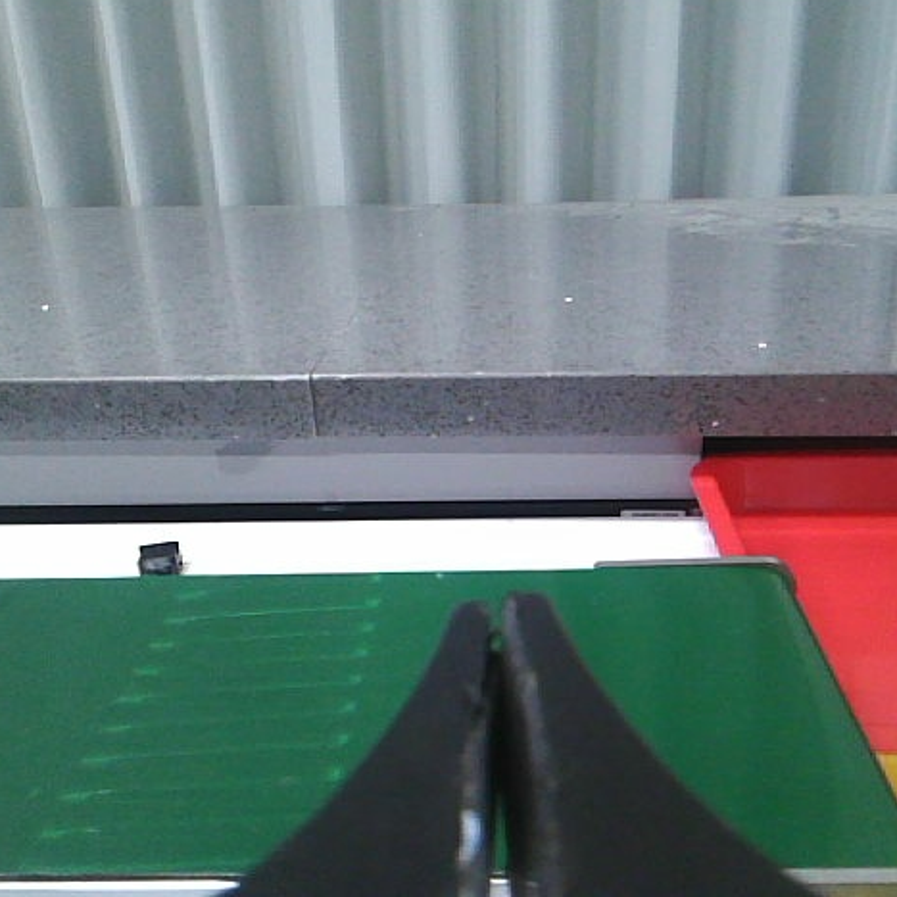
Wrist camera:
If the green conveyor belt at (x=120, y=728) moves right, does it get farther from the gripper?
Answer: No
Does a forward translation of 30 cm carry the gripper's fingertips past the point level with the green conveyor belt at (x=120, y=728)?
Answer: Yes
